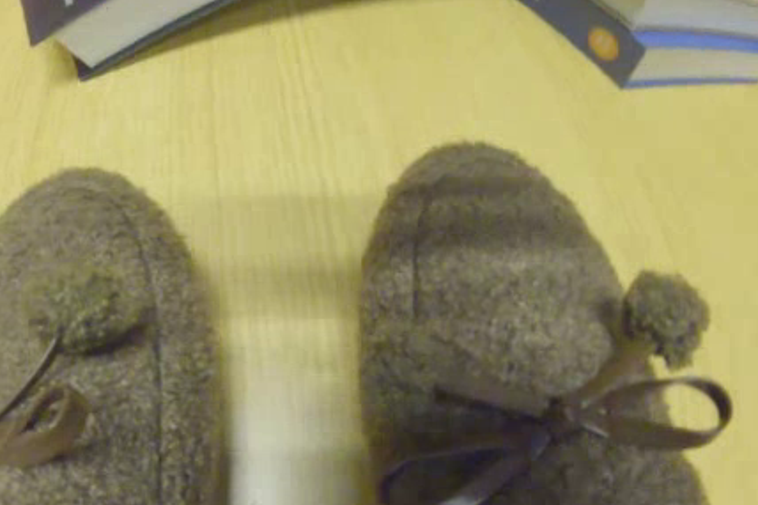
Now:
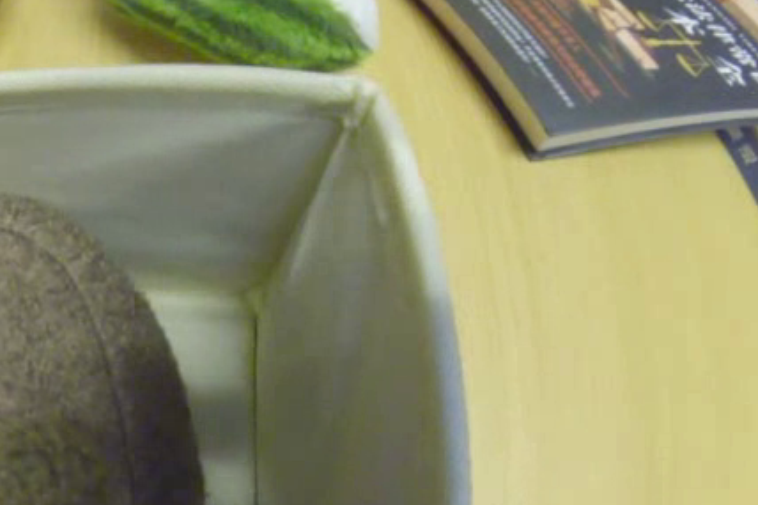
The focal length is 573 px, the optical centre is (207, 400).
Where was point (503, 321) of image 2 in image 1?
out of view
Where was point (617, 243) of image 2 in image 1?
[184, 125]
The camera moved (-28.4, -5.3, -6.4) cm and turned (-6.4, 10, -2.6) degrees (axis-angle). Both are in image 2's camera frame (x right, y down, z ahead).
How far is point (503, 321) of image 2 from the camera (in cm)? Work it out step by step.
In image 1: out of view, so can't triangulate
Estimated depth ≈ 25.2 cm
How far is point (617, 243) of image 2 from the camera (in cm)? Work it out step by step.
In image 1: (184, 125)
Lens distortion: too large to triangulate
Estimated depth ≈ 26.3 cm
